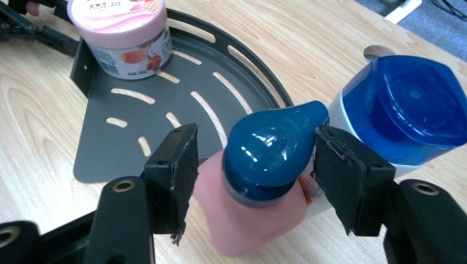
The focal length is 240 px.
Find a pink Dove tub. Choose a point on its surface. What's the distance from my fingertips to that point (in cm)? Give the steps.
Where the fingertips would meet: pixel (252, 145), depth ~ 11.2 cm
Pink Dove tub: pixel (122, 26), depth ~ 23.3 cm
Forward = object depth - fingertip depth = 23.3 - 11.2 = 12.1 cm
Right of the fingertips ~ -11.7 cm
Down from the fingertips ~ -10.9 cm
Total distance = sqrt(forward**2 + right**2 + down**2) = sqrt(12.1**2 + (-11.7)**2 + (-10.9)**2) = 20.1 cm
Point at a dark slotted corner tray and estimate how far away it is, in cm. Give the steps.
Location: (112, 153)
Edges: (84, 121), (258, 58)
Size in pixels = sqrt((258 - 84)**2 + (121 - 58)**2) = 185 px
True size ~ 20.3 cm
Distance = focal length * true size / size in pixels = 240 * 20.3 / 185 = 26.3 cm
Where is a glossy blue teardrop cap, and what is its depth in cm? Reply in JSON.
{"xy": [268, 151], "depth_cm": 9.3}
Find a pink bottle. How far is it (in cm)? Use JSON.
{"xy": [248, 195], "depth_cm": 12.3}
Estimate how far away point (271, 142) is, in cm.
9.4
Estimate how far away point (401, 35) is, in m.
0.359
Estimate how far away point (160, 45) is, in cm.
27.1
